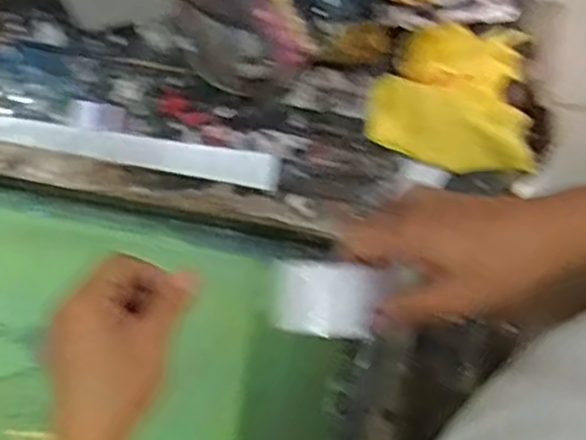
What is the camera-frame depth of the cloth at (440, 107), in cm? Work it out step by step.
Edges: (364, 118), (531, 118)
Actual size parallel to the image plane: about 15.4 cm
Size in the image = 531 - 364 = 167 px
Focal length: about 770 px
Depth = focal length * actual size / size in the image = 770 * 15.4 / 167 = 71.0 cm
